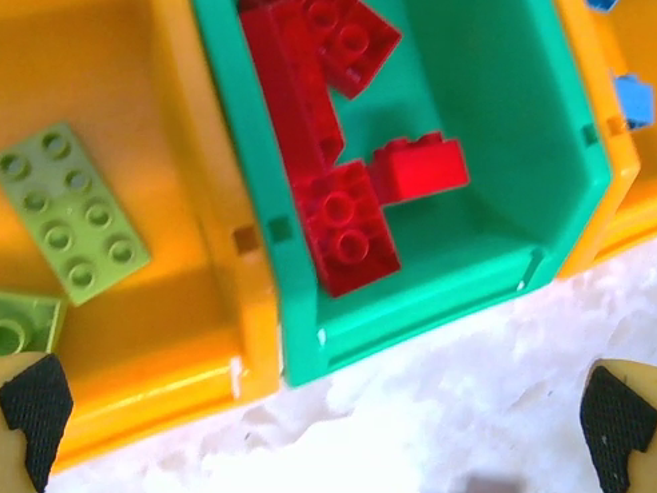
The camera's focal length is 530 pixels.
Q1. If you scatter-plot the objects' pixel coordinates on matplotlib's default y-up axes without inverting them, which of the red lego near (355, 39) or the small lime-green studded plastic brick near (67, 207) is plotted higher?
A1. The small lime-green studded plastic brick

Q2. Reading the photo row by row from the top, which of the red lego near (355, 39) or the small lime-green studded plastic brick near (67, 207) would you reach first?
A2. The red lego

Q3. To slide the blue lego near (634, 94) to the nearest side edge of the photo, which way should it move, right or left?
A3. Right

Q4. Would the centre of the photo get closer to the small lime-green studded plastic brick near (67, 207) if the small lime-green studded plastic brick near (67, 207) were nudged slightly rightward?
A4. Yes

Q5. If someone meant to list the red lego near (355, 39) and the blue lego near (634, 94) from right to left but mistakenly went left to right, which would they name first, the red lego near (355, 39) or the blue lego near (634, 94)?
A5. The red lego

